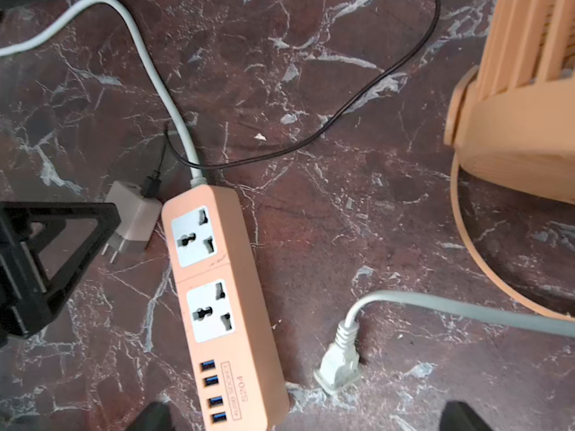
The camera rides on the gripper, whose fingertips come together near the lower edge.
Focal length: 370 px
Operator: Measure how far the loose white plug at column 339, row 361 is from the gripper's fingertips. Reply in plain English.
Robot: Distance from the fingertips to the loose white plug at column 339, row 361: 12.6cm.
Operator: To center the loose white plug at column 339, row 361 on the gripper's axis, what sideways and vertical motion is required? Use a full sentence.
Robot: You'd move 1.9cm to the right and 8.3cm down.
